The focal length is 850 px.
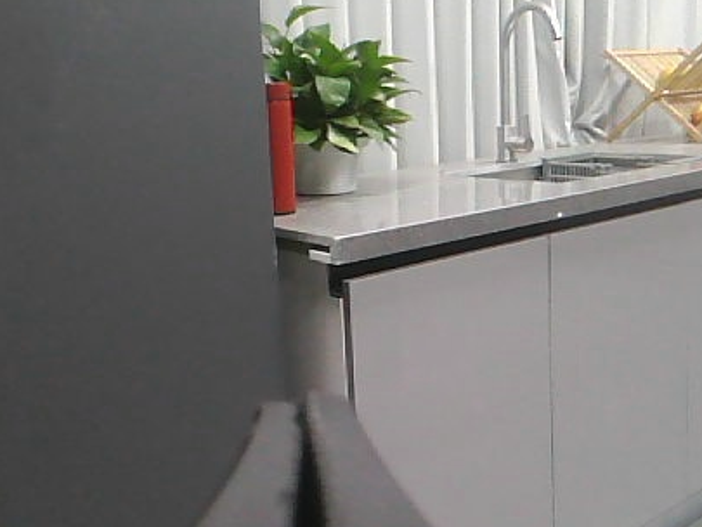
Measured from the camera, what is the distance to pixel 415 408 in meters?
1.274

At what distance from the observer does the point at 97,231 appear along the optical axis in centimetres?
83.1

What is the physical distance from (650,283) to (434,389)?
0.583 meters

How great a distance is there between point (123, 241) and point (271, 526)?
80.6cm

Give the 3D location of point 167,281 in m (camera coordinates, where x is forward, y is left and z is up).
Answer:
(0.900, 0.196, -0.020)

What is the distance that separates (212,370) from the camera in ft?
3.176

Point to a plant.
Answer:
(333, 99)

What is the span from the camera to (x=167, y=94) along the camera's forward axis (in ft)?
2.833

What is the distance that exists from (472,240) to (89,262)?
2.246 ft

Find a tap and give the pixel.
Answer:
(508, 143)

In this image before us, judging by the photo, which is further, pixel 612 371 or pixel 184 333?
pixel 612 371

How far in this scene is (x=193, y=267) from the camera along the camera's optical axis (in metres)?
0.921

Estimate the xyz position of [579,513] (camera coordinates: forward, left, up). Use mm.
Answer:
(1609, -410, -450)

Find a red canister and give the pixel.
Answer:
(279, 149)

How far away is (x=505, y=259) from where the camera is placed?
1.370m

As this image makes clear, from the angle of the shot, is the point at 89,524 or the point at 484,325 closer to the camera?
the point at 89,524

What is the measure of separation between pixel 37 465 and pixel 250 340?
0.913 feet

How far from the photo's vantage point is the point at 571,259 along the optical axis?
148.5 centimetres

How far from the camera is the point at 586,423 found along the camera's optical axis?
5.198 ft
